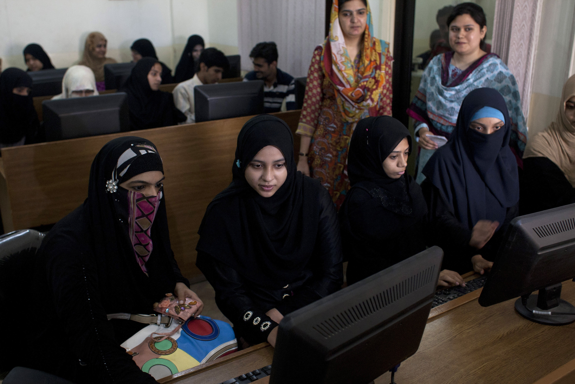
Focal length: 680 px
I'm wondering whether the student seated at computer at pixel (268, 235) is less wide than 0.92 feet. Return a boolean. Answer: false
how far apart the student seated at computer at pixel (268, 235) and the woman in blue hijab at pixel (473, 183)
Round it. Answer: 3 feet
Which of the two, the woman in blue hijab at pixel (473, 183) or the student seated at computer at pixel (268, 235), is further from the camera? Answer: the woman in blue hijab
